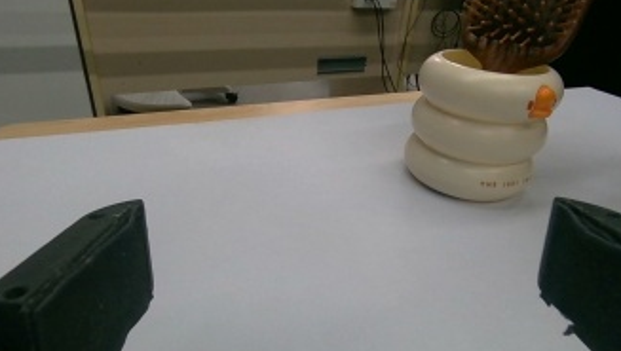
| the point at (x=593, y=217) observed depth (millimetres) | 75 |
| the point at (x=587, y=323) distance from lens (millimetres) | 76 |
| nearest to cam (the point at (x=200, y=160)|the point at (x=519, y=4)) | point at (x=519, y=4) |
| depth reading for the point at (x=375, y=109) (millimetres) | 500 |
